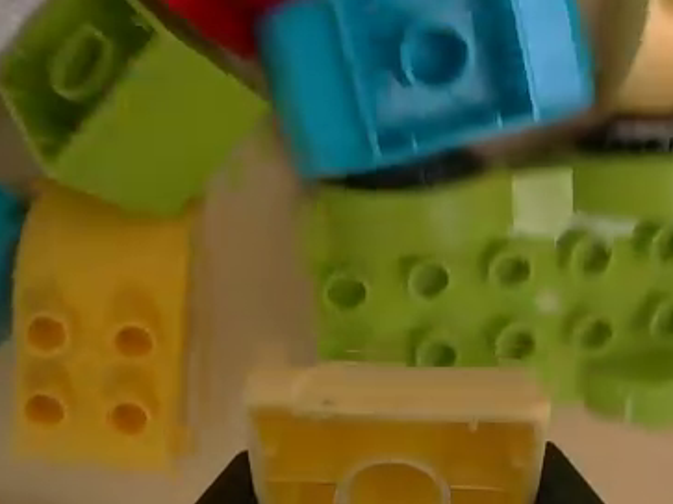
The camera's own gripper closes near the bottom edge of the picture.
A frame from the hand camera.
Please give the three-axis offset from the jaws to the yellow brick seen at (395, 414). 0 cm left, then 2 cm up, then 1 cm back.
